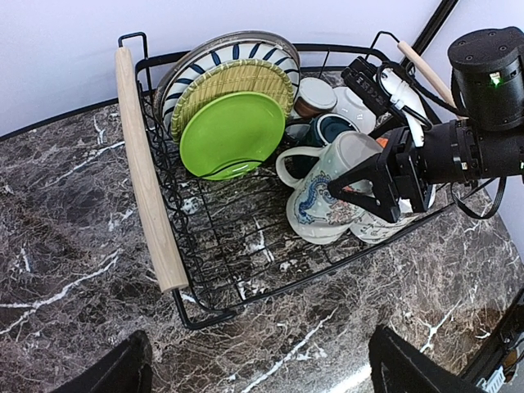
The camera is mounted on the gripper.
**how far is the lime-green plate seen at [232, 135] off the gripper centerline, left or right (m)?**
Left: 0.036 m

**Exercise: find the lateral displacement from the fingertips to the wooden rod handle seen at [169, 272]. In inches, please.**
Left: 2.1 in

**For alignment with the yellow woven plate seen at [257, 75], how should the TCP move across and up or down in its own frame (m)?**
Left: 0.001 m, then up: 0.092 m

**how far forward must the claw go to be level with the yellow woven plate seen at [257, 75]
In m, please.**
0.308 m

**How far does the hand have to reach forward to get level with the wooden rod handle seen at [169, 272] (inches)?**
2.5 in

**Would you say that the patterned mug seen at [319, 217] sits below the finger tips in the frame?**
No

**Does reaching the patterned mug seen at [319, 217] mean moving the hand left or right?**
Right

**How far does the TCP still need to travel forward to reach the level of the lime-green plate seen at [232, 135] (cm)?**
31.6 cm

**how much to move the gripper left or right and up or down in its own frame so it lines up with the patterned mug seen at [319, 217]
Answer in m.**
Right: 0.073 m, then down: 0.068 m

